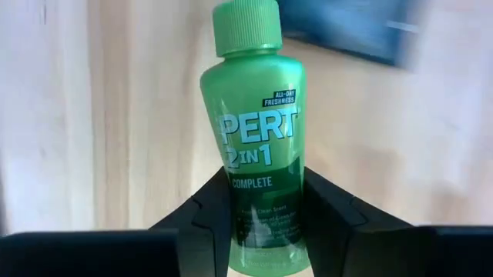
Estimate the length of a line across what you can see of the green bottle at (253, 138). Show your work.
True span ≈ 2.9 cm
Edge pixels: (216, 139), (304, 137)
Apparent span = √((304 − 216)² + (139 − 137)²) = 88 px
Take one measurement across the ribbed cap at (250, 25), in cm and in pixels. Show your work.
True span ≈ 2.1 cm
Edge pixels: (214, 30), (280, 22)
Apparent span = √((280 − 214)² + (30 − 22)²) = 66 px
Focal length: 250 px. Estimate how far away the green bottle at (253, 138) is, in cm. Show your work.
Distance from the camera = focal length × true span / apparent span = 250 × 2.9 / 88 = 8.2 cm
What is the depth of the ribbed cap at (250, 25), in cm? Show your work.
Distance from the camera = focal length × true span / apparent span = 250 × 2.1 / 66 = 8.0 cm
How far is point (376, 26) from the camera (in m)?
0.134
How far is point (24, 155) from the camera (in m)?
0.168
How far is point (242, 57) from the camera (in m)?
0.079
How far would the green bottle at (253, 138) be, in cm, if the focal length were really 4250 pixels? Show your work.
Distance from the camera = focal length × true span / apparent span = 4250 × 2.9 / 88 = 140.1 cm
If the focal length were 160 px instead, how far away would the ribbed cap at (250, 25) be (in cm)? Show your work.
Distance from the camera = focal length × true span / apparent span = 160 × 2.1 / 66 = 5.1 cm
